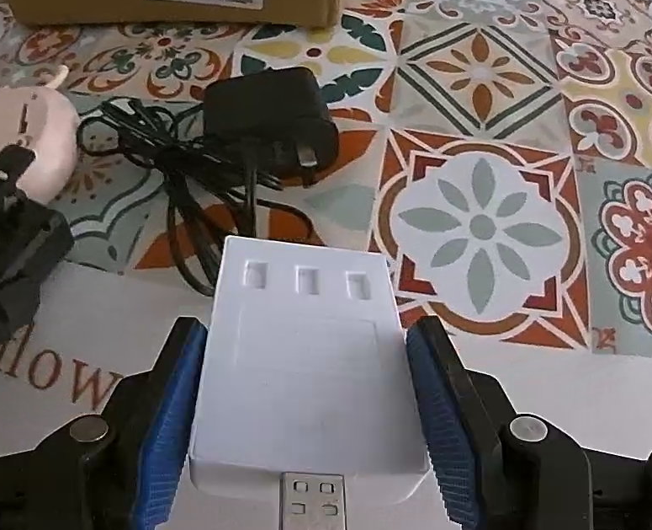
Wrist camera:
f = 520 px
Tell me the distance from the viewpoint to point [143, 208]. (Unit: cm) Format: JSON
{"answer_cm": 21.4}
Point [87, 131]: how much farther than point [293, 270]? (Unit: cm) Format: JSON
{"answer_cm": 10.0}
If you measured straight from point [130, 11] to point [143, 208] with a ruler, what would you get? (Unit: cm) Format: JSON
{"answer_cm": 14.8}
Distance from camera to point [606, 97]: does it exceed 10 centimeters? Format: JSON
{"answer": true}
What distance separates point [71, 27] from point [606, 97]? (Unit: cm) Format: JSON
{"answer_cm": 34.2}
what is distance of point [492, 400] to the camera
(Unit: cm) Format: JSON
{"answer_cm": 9.0}
